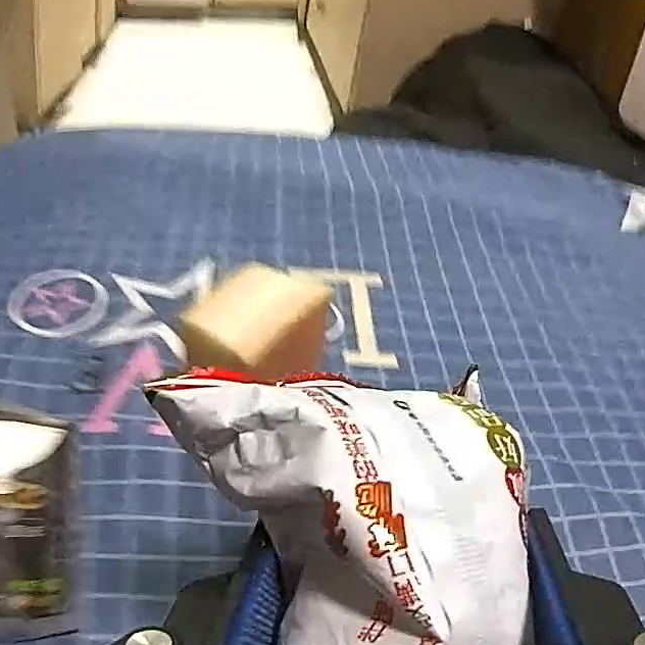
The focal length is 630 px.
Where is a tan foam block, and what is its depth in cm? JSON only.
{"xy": [260, 326], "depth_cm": 19.9}
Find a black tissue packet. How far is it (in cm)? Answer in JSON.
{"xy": [5, 514], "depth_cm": 15.4}
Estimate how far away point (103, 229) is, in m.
0.289
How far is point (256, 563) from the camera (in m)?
0.097
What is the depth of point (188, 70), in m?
1.959
